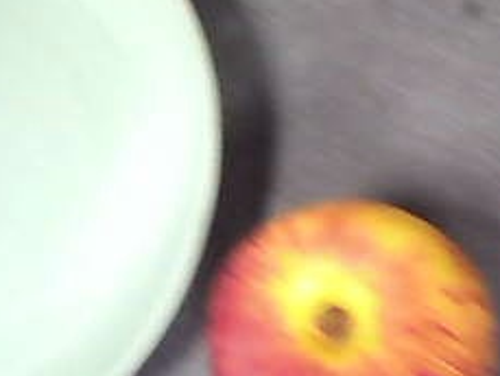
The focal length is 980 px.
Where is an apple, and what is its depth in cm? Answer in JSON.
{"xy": [350, 318], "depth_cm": 23.1}
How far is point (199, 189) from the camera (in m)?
0.28
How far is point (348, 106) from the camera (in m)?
0.30
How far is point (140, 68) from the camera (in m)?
0.30
